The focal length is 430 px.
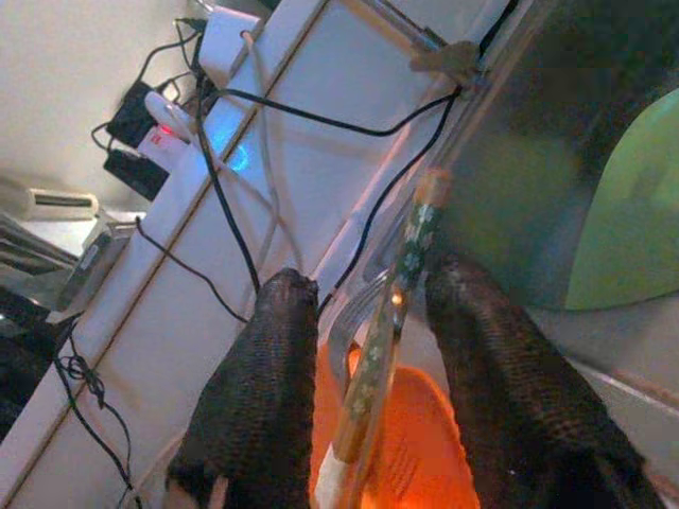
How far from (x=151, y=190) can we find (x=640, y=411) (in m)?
0.535

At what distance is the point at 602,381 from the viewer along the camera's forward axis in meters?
0.144

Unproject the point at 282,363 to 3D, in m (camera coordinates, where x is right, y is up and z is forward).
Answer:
(-0.010, -0.017, 0.069)

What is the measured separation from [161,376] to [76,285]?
142 millimetres

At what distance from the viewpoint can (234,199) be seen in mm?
485

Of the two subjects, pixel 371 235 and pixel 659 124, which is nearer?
pixel 659 124

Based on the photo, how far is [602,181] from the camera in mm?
430

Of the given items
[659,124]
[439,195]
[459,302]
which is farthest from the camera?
[659,124]

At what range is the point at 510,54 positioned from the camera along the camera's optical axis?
45.1 centimetres

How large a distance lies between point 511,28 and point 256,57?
0.293 m

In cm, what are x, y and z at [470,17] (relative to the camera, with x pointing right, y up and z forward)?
(15.5, 29.6, 52.6)

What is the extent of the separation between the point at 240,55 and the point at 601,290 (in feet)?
1.358

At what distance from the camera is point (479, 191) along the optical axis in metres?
0.442

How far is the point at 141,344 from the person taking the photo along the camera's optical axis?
491 millimetres

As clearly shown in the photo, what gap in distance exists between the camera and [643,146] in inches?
15.25

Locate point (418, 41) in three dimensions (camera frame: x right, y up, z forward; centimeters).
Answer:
(8.0, 23.4, 46.5)

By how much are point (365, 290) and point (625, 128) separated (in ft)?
1.361

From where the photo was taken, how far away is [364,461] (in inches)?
4.32

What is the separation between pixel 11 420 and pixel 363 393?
0.611 metres

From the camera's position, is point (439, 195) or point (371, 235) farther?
point (371, 235)

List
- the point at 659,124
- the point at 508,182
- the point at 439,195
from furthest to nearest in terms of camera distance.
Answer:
the point at 508,182, the point at 659,124, the point at 439,195

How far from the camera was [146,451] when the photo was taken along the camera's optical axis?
512mm

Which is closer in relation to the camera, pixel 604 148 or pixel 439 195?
pixel 439 195
